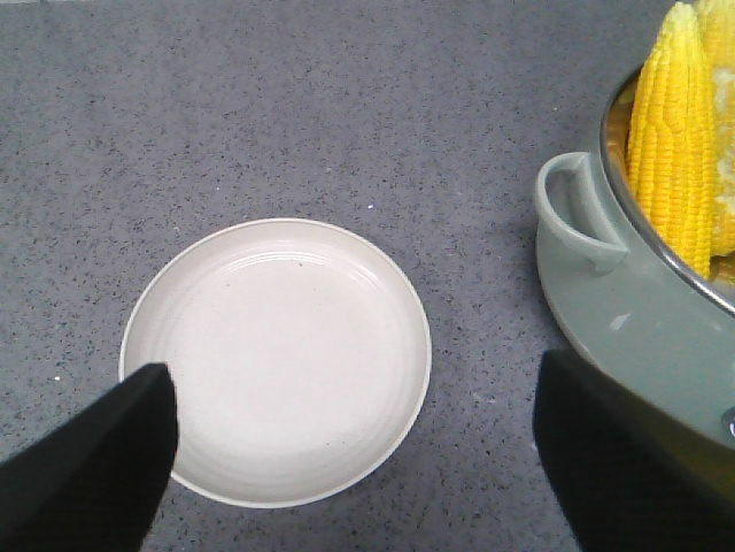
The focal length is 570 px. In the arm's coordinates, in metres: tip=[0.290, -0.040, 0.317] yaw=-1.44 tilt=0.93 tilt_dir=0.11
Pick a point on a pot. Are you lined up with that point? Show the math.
Pot: pixel (625, 312)
Spot straight below the gripper: (332, 530)
Error right in the picture ≈ 0.157 m
Error up in the picture ≈ 0.098 m
Picture right, in the arm's axes = (cos(yaw), sin(yaw)) = (cos(-1.44), sin(-1.44)) = (0.130, -0.991)
Picture up, in the arm's axes = (-sin(yaw), cos(yaw)) = (0.991, 0.130)
Move = error right · picture right + error up · picture up = 0.157 · (0.130, -0.991) + 0.098 · (0.991, 0.130) = (0.118, -0.143) m
Target = tip + move = (0.290, -0.040) + (0.118, -0.143) = (0.408, -0.183) m
Length of the move = √(0.118² + (-0.143)²) = 0.185 m
Lined up (within 0.02 m)? 0.185 ≥ 0.02, so no
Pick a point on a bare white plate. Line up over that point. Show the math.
Bare white plate: pixel (276, 346)
Spot straight below the gripper: (332, 530)
Error right in the picture ≈ -0.039 m
Error up in the picture ≈ 0.109 m
Picture right, in the arm's axes = (cos(yaw), sin(yaw)) = (cos(-1.44), sin(-1.44)) = (0.130, -0.991)
Picture up, in the arm's axes = (-sin(yaw), cos(yaw)) = (0.991, 0.130)
Move = error right · picture right + error up · picture up = -0.039 · (0.130, -0.991) + 0.109 · (0.991, 0.130) = (0.103, 0.053) m
Target = tip + move = (0.290, -0.040) + (0.103, 0.053) = (0.393, 0.013) m
Length of the move = √(0.103² + 0.053²) = 0.116 m
Lined up before the move (within 0.02 m)? 0.116 ≥ 0.02, so no
